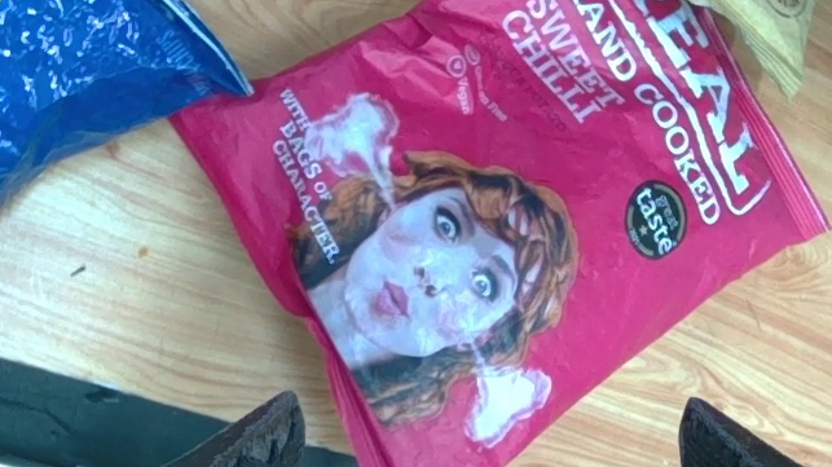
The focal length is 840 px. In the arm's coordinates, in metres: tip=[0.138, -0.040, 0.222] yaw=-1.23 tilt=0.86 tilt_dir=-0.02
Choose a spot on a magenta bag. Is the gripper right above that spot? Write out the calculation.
Magenta bag: at (509, 225)
Where the gripper would land: (315, 324)
Offset right in the image ~ 0.072 m
Offset up in the image ~ 0.037 m
Image right, in the arm's axes = (cos(yaw), sin(yaw)) = (cos(-1.23), sin(-1.23)) = (0.334, -0.942)
Image up, in the arm's axes = (-sin(yaw), cos(yaw)) = (0.942, 0.334)
Move = offset right * image right + offset up * image up = 0.072 * (0.334, -0.942) + 0.037 * (0.942, 0.334) = (0.059, -0.055) m
New position = tip + move = (0.138, -0.040) + (0.059, -0.055) = (0.197, -0.095) m
Length of the move = sqrt(0.059**2 + (-0.055)**2) = 0.081 m
Lined up (within 0.02 m)? 0.081 >= 0.02, so no
